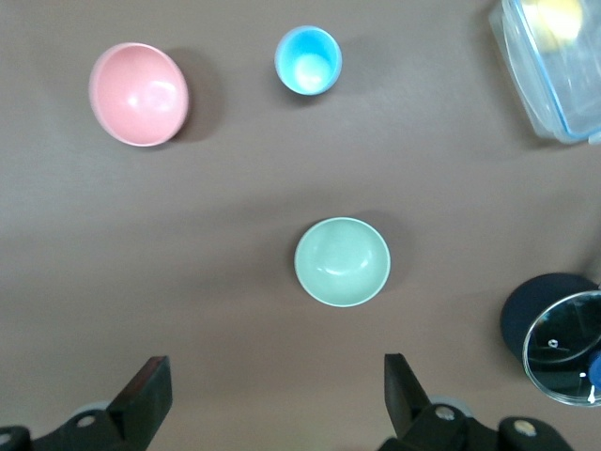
The vertical direction in the picture that takes the blue bowl at x=307, y=54 to the green bowl at x=343, y=256 is down.
From the green bowl at x=343, y=256, the jaws are off to the left as seen in the photo.
As viewed by the camera, the gripper fingers sit, relative to the blue bowl at x=307, y=54, on the left.
